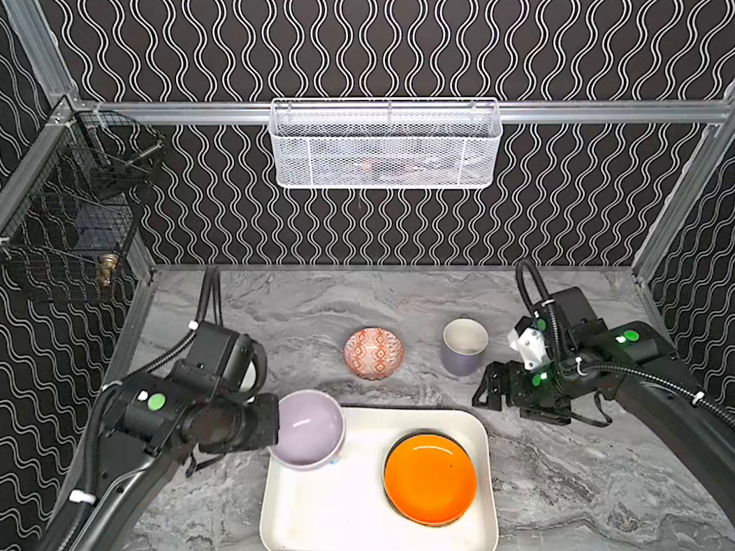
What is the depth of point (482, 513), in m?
0.86
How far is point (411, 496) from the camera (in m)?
0.86
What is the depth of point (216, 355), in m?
0.54
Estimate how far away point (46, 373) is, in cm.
89.6
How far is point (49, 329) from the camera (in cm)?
90.3
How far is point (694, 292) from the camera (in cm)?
107.7
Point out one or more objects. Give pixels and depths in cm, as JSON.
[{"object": "red rimmed bowl", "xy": [377, 355], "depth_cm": 105.6}, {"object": "purple ceramic mug", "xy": [464, 341], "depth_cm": 105.0}, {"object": "black wire basket", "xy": [75, 224], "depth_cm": 92.5}, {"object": "white wire mesh basket", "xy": [384, 144], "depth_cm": 61.7}]
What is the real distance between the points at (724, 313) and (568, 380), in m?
0.55
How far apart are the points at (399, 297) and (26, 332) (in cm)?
70.9
